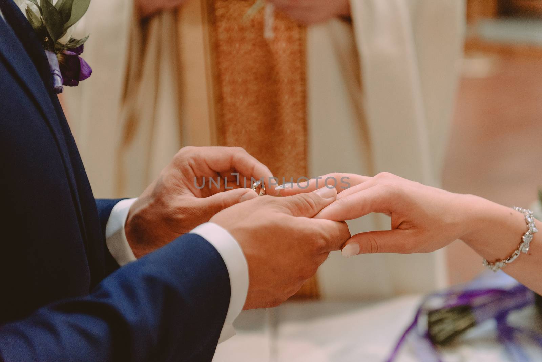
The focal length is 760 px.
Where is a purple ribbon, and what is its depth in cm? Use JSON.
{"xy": [55, 72], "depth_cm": 61.3}
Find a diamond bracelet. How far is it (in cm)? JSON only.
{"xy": [521, 246], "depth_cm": 72.0}
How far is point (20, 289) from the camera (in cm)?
57.5
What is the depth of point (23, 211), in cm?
56.7
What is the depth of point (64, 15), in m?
0.609
